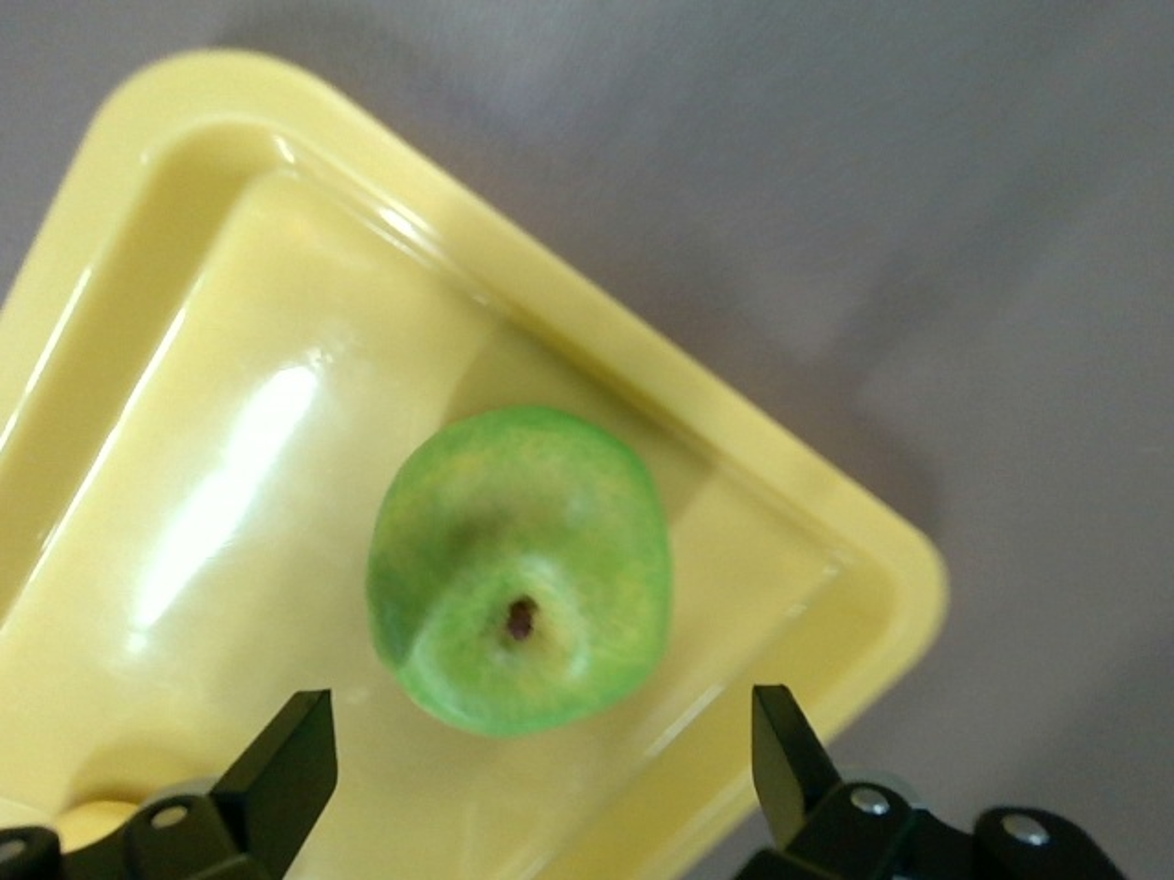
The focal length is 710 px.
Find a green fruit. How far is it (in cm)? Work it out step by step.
Location: (520, 567)
Opposite edges: (519, 407), (519, 732)
Apparent size = 732 - 407 = 325 px
Physical size ≈ 7.8 cm
Depth = focal length · physical size / apparent size = 710 · 7.8 / 325 = 17.0 cm
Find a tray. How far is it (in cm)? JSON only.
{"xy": [263, 297], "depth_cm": 18.9}
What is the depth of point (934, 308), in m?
0.214
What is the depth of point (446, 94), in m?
0.178
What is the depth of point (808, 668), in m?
0.240
